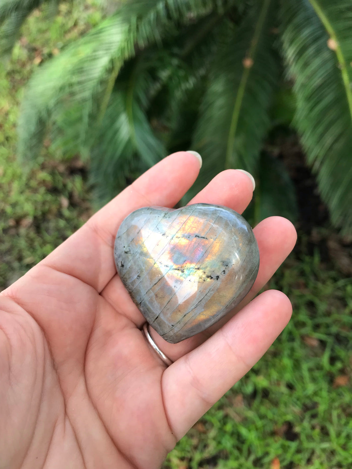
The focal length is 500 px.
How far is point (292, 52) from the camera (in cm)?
20.9
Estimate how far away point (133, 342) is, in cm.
18.9
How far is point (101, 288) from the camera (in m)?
0.203
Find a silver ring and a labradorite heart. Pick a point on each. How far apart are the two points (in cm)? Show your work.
Silver ring: pixel (155, 346), depth ≈ 19.3 cm
Labradorite heart: pixel (186, 265), depth ≈ 17.6 cm
Difference across the image ≈ 3.4 cm
Depth difference = 19.3 - 17.6 = 1.7 cm
Distance = sqrt(difference across the image^2 + depth difference^2) = sqrt(3.4^2 + 1.7^2) = 3.8 cm
